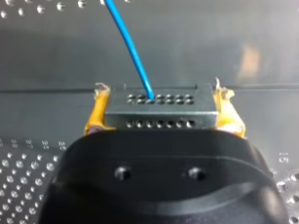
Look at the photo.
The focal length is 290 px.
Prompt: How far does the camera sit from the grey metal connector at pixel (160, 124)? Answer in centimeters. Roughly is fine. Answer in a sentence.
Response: The grey metal connector at pixel (160, 124) is at a depth of 12 centimeters.

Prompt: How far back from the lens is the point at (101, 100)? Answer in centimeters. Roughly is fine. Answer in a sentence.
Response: The point at (101, 100) lies at roughly 13 centimeters from the camera.

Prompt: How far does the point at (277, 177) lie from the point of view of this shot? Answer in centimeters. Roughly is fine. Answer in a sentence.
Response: Looking through the camera, the point at (277, 177) is about 23 centimeters away.

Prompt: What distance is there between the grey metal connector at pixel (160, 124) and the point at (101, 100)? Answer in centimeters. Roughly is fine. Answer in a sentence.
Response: The grey metal connector at pixel (160, 124) and the point at (101, 100) sit about 3 centimeters from each other.

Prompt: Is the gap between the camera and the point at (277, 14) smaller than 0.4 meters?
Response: Yes.

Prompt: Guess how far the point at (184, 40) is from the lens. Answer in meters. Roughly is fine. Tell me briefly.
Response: The point at (184, 40) sits 0.22 meters from the camera.

